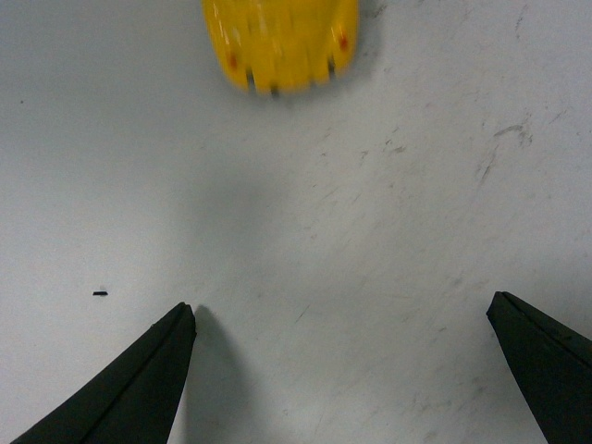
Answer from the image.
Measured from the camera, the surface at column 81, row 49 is 12.7 cm away.
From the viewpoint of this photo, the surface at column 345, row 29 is 10.7 cm away.
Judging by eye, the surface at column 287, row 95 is 12.0 cm from the camera.
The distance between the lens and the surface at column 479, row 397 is 10.2 cm.
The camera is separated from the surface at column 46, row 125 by 12.1 cm.
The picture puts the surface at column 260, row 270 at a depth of 10.8 cm.
